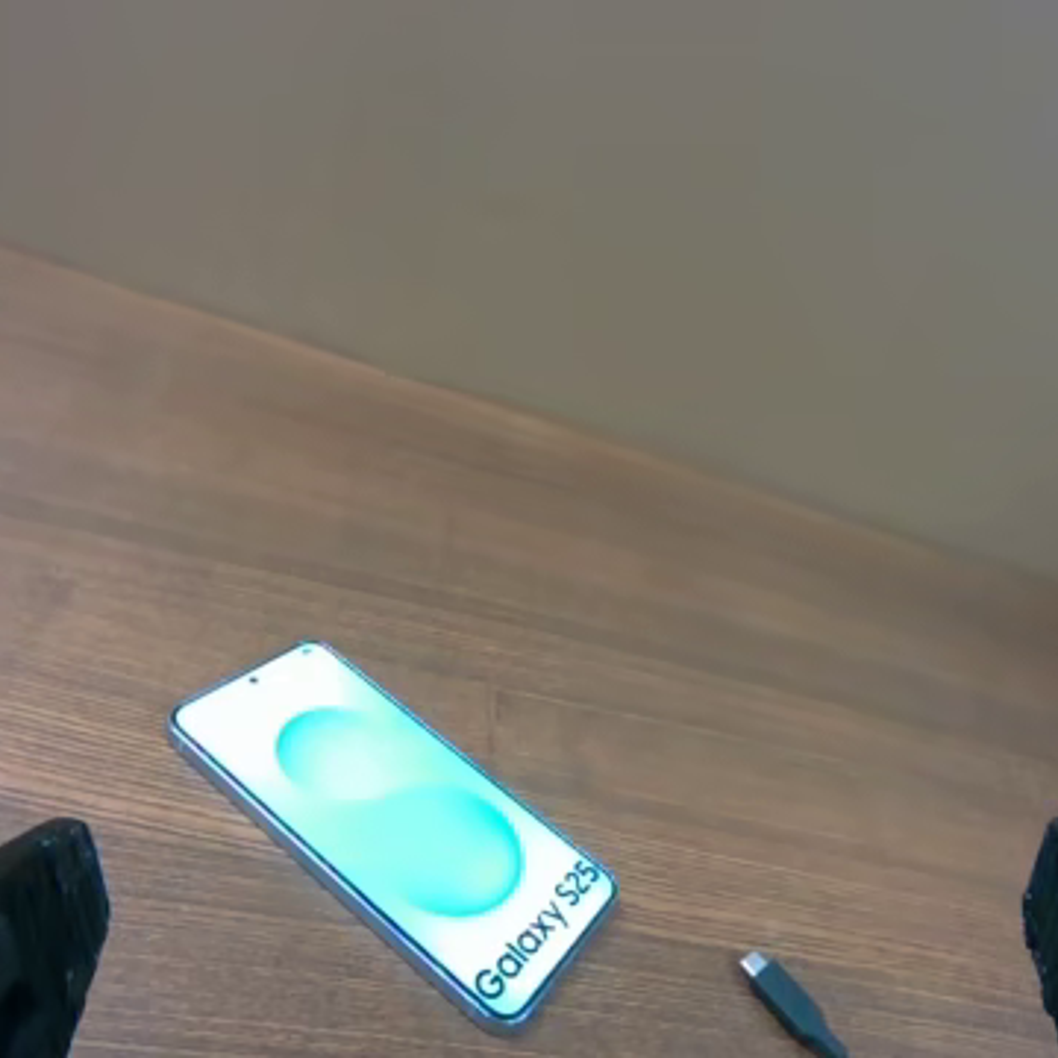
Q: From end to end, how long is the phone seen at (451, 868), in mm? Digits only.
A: 148
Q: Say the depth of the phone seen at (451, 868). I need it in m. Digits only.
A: 0.302
